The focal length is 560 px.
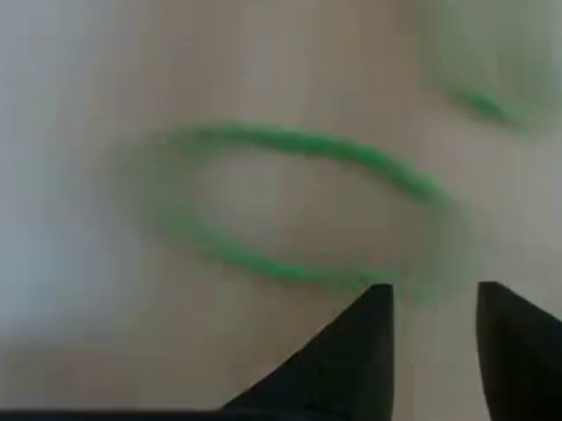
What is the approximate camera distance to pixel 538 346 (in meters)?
0.071

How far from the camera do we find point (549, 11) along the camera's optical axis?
0.503 feet

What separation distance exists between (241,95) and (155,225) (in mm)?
37

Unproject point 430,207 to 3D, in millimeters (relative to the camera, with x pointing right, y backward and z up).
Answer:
(38, -139, 1)

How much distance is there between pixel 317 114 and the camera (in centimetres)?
14.0

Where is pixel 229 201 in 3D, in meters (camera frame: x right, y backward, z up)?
(-0.011, -0.134, 0.002)

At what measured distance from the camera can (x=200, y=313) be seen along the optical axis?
12.9 cm

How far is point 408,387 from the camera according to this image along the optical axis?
0.131 metres

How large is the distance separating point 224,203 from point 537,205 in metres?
0.083

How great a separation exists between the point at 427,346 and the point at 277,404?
0.081 m

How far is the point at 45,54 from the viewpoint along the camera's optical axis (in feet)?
0.440

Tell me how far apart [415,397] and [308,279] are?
0.127ft

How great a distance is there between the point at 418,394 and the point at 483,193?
0.054 m

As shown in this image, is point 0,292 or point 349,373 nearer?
point 349,373

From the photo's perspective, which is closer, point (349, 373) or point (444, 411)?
point (349, 373)

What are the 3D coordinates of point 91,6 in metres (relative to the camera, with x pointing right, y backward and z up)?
(-0.042, -0.137, 0.047)

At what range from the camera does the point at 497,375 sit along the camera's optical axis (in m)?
0.084

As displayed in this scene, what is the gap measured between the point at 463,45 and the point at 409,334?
8.0 cm

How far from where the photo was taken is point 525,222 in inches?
5.59

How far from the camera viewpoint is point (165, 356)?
12.7 cm

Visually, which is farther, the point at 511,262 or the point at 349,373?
the point at 511,262
